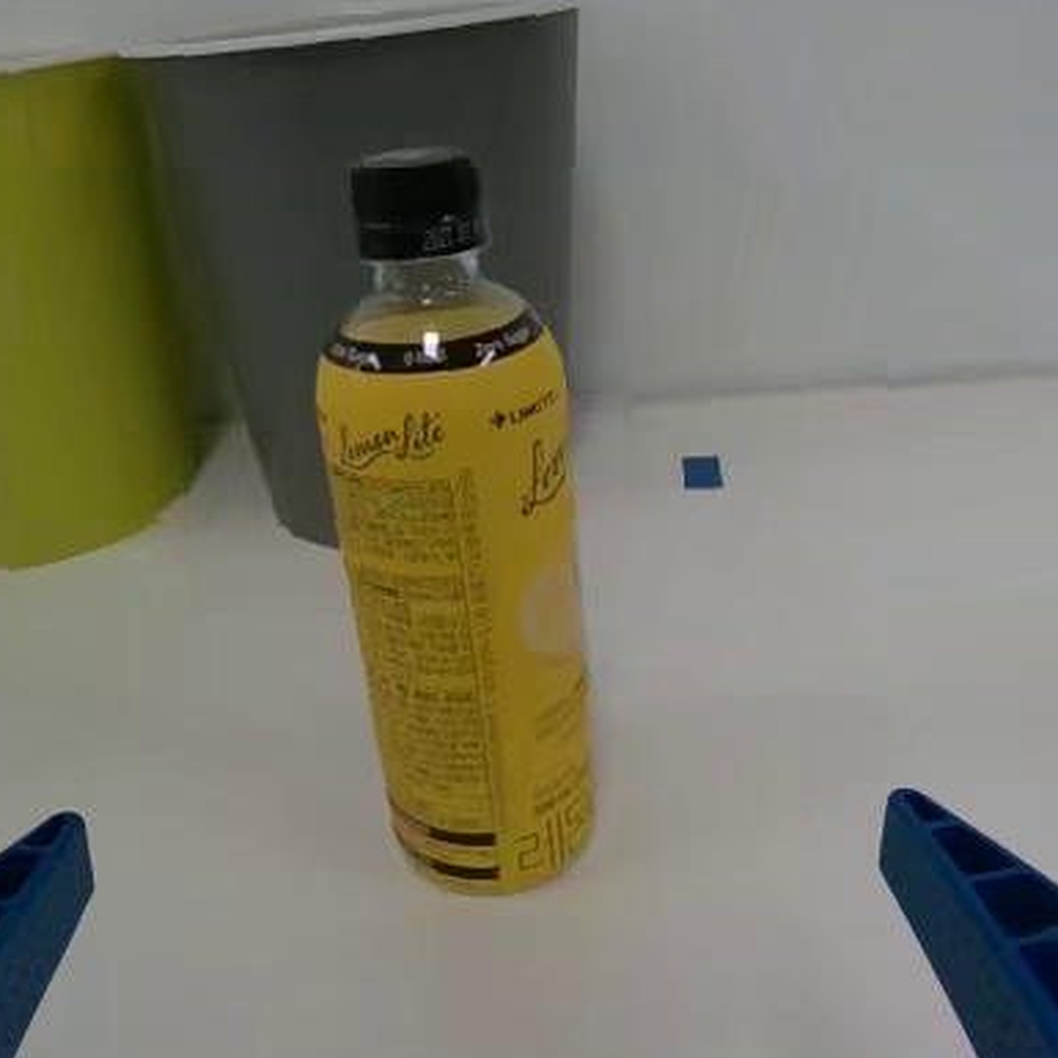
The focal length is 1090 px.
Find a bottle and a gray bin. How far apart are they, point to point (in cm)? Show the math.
Bottle: pixel (443, 424), depth ≈ 24.6 cm
Gray bin: pixel (256, 163), depth ≈ 41.7 cm
Difference in the image plane ≈ 14.1 cm
Depth difference = 41.7 − 24.6 = 17.1 cm
Straight-line distance = √(difference in the image plane² + depth difference²) = √(14.1² + 17.1²) = 22.2 cm
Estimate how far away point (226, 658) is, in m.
0.441
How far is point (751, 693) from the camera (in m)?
0.389
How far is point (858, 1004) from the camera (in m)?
0.271
